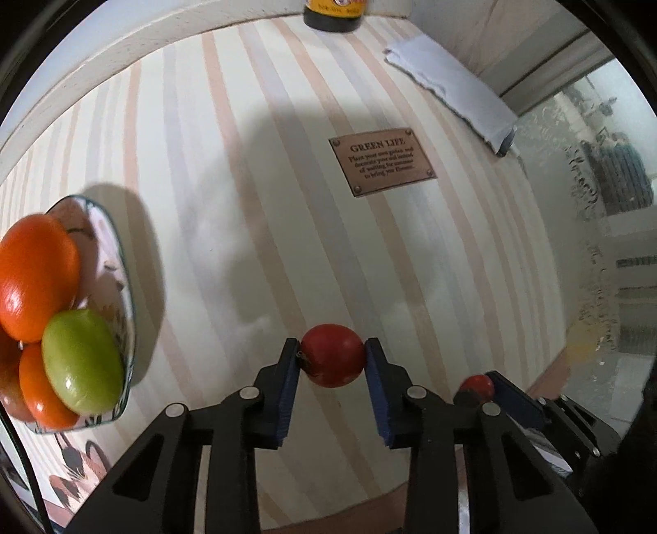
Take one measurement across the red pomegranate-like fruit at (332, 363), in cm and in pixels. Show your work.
Actual span ≈ 3.1 cm
Edges: (332, 323), (332, 388)
Span in pixels = 388 - 323 = 65 px
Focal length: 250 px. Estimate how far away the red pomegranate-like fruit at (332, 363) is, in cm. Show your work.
Depth = focal length × actual span / span in pixels = 250 × 3.1 / 65 = 11.9 cm
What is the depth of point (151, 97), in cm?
13.4
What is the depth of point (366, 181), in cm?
16.2
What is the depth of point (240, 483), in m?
0.041
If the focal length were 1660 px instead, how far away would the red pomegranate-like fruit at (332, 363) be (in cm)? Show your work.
Depth = focal length × actual span / span in pixels = 1660 × 3.1 / 65 = 79.2 cm
